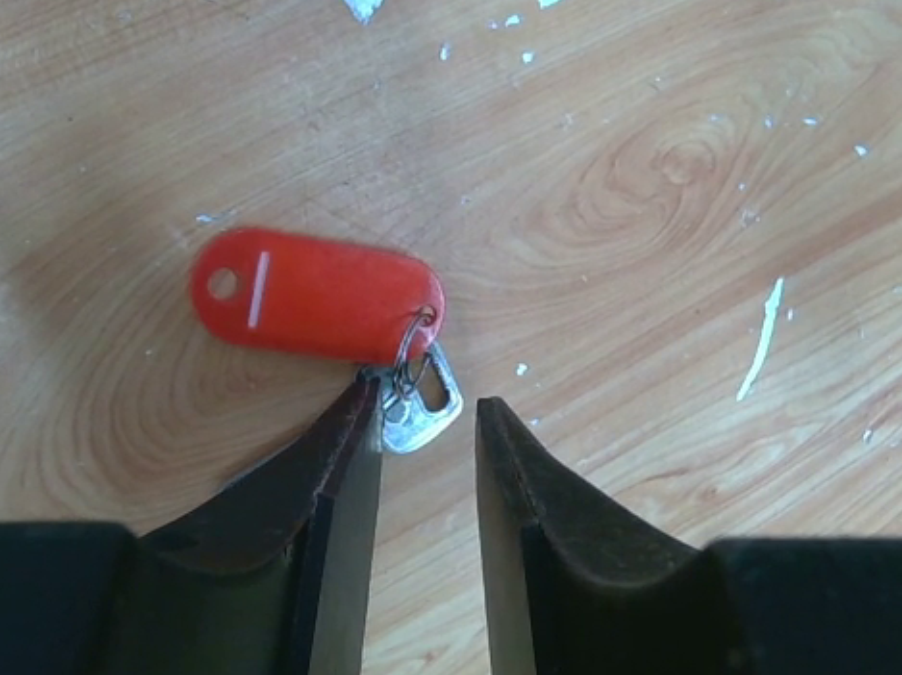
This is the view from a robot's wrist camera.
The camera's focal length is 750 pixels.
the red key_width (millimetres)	21
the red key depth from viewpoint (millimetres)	139
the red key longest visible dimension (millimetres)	49
